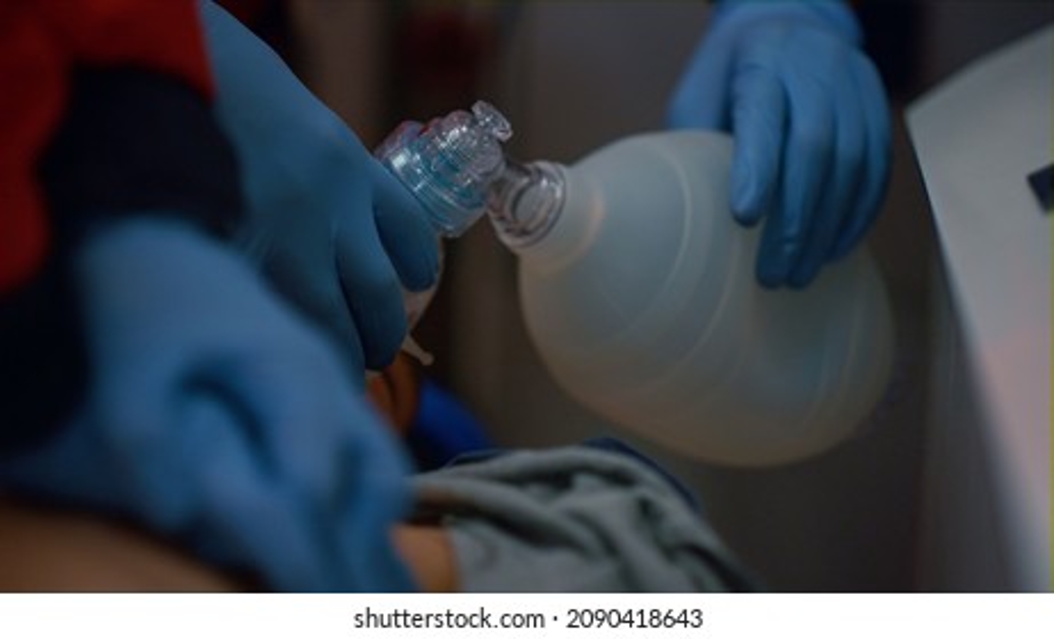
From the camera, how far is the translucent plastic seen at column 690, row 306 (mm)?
863
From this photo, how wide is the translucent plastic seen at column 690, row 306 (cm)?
14.1
